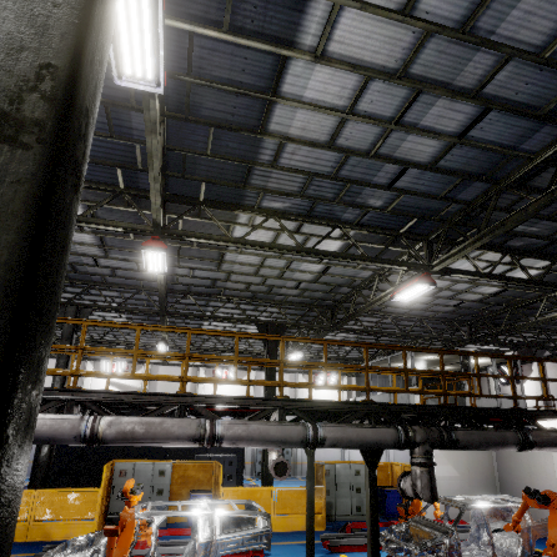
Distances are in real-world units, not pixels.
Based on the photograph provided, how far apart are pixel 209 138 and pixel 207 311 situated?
12939 millimetres

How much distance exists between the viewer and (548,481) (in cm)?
1432

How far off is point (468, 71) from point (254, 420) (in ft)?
23.8

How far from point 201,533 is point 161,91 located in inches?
319

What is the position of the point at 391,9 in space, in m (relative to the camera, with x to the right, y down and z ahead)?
(1.57, -3.71, 5.79)

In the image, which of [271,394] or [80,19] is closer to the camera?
[80,19]

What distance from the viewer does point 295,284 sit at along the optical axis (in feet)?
53.1

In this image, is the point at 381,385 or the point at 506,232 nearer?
the point at 506,232

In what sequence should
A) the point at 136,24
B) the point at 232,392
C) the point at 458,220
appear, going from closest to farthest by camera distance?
the point at 136,24 → the point at 458,220 → the point at 232,392

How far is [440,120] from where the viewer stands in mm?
7703

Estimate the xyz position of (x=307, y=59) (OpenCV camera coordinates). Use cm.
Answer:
(46, -340, 649)

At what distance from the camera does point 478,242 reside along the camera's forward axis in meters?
9.75

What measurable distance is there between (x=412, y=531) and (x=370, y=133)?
1016 cm

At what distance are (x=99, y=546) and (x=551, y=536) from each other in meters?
9.38

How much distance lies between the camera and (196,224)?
11.7 m

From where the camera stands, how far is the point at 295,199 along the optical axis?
10.4 metres

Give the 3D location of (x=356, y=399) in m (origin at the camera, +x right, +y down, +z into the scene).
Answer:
(4.49, 6.98, 22.57)

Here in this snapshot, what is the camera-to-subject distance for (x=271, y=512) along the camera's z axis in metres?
14.1

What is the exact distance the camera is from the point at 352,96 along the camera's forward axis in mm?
7247

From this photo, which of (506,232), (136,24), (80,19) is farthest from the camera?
(506,232)

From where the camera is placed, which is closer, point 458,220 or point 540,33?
point 540,33

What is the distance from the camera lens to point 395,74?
6.79 m

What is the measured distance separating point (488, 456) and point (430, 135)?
49.5ft
